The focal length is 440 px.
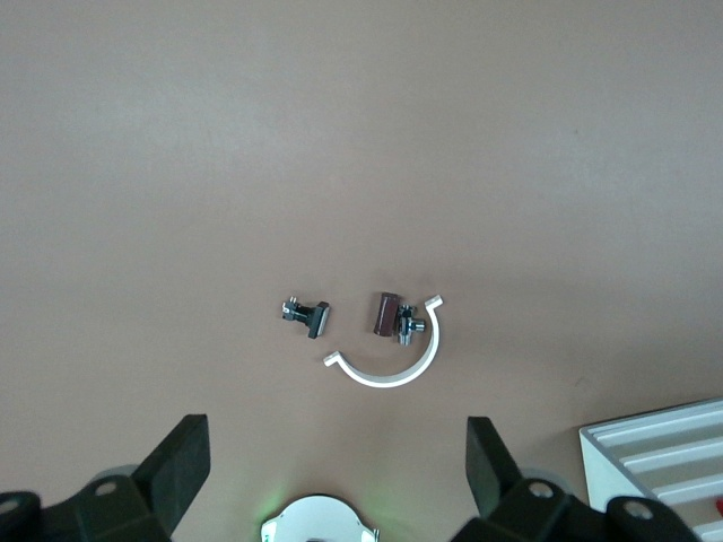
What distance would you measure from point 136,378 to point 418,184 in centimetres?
51.8

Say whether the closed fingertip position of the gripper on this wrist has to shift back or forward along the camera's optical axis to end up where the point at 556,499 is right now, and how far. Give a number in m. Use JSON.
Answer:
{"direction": "back", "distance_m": 0.064}

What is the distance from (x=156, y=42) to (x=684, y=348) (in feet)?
2.956

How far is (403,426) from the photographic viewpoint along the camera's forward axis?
69.8cm

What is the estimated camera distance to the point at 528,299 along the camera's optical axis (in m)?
0.665

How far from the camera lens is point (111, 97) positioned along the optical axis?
589 millimetres

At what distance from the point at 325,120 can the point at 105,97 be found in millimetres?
300

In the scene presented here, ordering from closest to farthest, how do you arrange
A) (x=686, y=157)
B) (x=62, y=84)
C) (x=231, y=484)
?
(x=62, y=84) < (x=686, y=157) < (x=231, y=484)

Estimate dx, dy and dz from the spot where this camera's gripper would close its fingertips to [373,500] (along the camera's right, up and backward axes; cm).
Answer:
(2.4, -31.2, -55.9)

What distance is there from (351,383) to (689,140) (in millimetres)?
611

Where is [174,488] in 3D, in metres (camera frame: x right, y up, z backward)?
(-0.054, -0.061, -0.124)

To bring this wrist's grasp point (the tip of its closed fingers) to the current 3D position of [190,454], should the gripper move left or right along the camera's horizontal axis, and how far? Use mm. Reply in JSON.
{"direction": "left", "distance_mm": 44}

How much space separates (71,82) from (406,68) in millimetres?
452

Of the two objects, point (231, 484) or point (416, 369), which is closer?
point (416, 369)

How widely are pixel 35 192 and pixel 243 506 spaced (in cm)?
57.3

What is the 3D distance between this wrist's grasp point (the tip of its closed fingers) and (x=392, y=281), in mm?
494

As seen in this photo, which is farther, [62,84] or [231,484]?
[231,484]

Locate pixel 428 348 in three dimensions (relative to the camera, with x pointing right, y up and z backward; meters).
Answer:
(0.096, -0.110, -0.663)

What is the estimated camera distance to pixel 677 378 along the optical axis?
2.298 feet

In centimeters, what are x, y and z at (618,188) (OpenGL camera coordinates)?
(37.1, 12.9, -63.7)

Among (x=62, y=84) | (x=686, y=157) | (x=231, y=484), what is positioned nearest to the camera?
(x=62, y=84)

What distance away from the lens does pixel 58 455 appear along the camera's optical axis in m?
0.689

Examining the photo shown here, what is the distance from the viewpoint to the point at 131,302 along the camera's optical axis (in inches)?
25.40

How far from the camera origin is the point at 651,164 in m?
0.631

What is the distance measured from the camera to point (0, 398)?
66.7cm

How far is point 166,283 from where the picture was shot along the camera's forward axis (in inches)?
25.26

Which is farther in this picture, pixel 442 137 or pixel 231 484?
pixel 231 484
